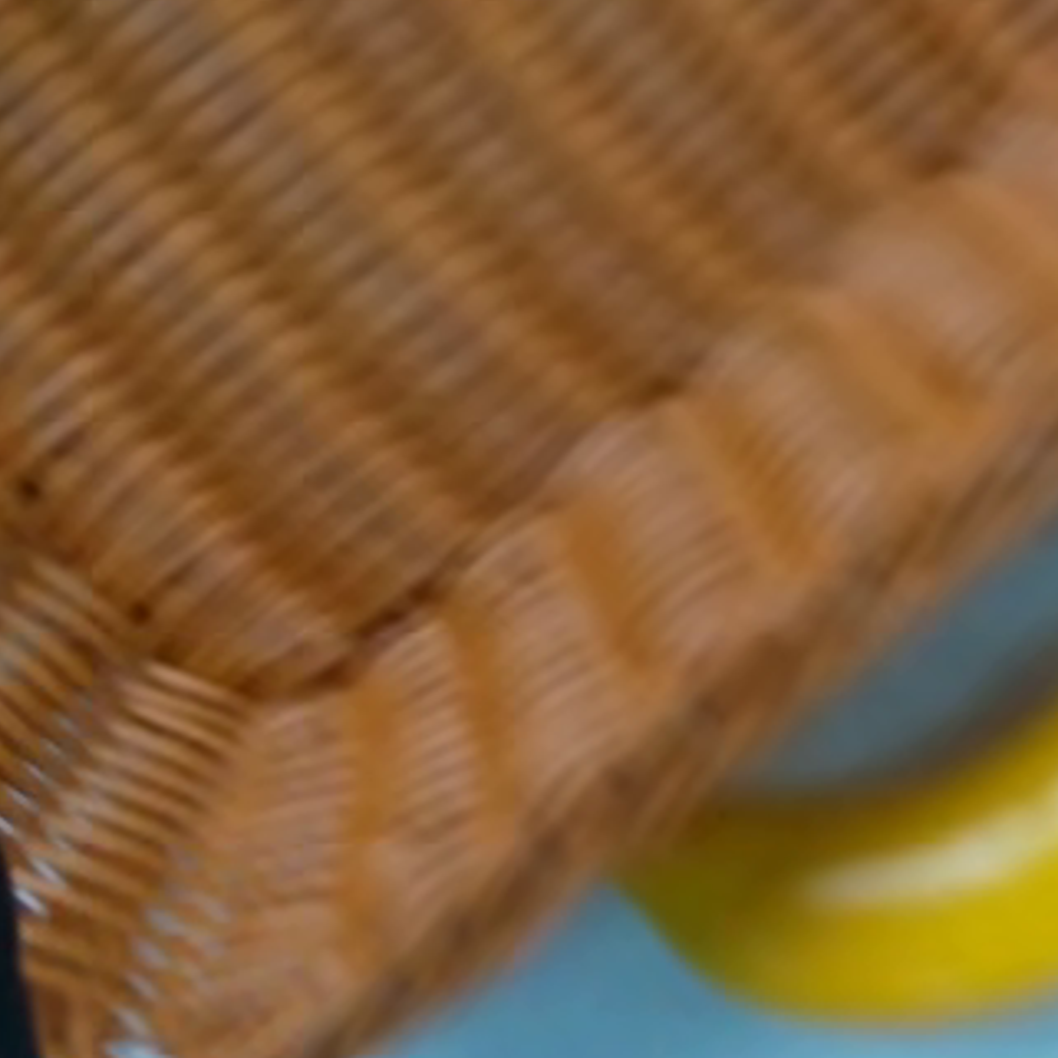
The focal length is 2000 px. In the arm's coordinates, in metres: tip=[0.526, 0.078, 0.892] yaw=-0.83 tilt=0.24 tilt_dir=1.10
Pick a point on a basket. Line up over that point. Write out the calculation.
Basket: at (759, 436)
Where the gripper would land: (800, 540)
Gap right in the picture ≈ -0.006 m
Gap up in the picture ≈ 0.001 m
Picture right, in the arm's axes = (cos(yaw), sin(yaw)) = (cos(-0.83), sin(-0.83)) = (0.675, -0.738)
Picture up, in the arm's axes = (-sin(yaw), cos(yaw)) = (0.738, 0.675)
Move = gap right * picture right + gap up * picture up = -0.006 * (0.675, -0.738) + 0.001 * (0.738, 0.675) = (-0.003, 0.005) m
Target = tip + move = (0.526, 0.078) + (-0.003, 0.005) = (0.523, 0.083) m
Distance to move = sqrt((-0.003)^2 + 0.005^2) = 0.006 m
Lined up to begin with (within 0.02 m)? 0.006 < 0.02, so yes
